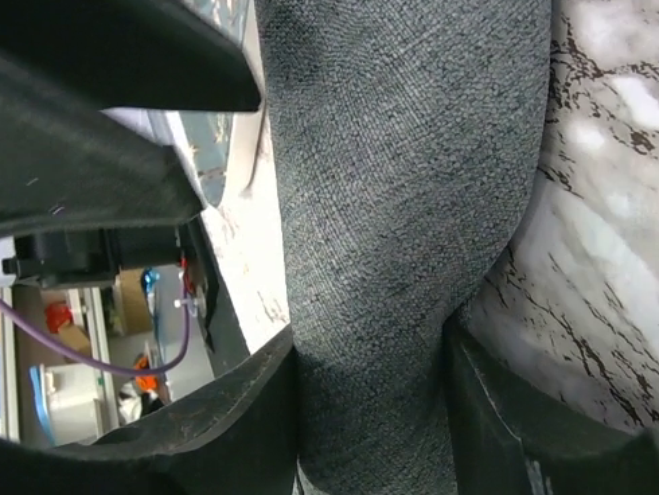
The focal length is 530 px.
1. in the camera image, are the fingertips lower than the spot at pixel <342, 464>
no
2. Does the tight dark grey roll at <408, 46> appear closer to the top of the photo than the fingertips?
yes
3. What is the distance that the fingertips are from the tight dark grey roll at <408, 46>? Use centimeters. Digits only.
8.0
